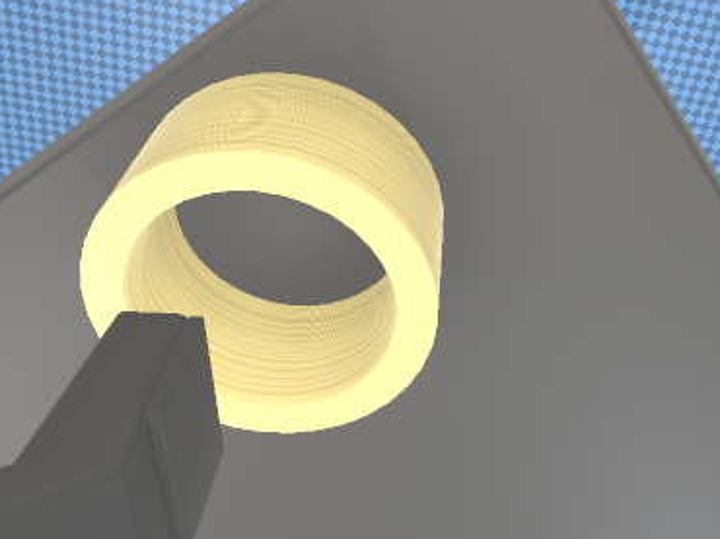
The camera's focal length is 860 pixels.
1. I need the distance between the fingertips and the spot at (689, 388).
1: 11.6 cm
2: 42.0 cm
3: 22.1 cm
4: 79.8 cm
3: 22.1 cm
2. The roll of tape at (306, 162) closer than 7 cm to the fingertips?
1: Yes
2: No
2: No
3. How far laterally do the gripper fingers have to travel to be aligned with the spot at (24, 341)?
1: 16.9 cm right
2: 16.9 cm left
2: 16.9 cm left
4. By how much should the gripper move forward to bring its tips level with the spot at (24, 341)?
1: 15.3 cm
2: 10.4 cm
1: 15.3 cm
